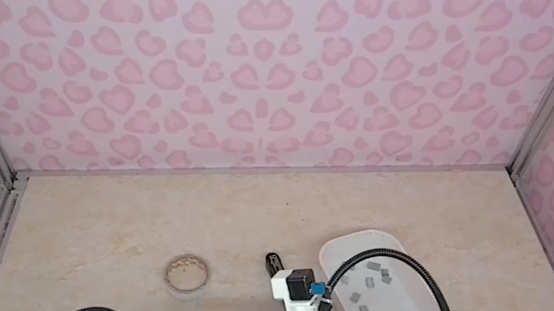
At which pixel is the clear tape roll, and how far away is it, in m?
(188, 273), 1.055 m
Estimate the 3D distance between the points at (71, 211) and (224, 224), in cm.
33.9
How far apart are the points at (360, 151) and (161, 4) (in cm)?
55.3
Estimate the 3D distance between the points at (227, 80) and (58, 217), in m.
0.470
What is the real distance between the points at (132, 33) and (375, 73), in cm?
48.4
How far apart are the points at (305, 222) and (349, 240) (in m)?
0.134
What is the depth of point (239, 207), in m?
1.171
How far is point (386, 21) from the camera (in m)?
0.994
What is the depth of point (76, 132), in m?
1.186
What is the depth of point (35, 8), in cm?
96.7
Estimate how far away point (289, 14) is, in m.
0.983
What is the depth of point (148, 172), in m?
1.259
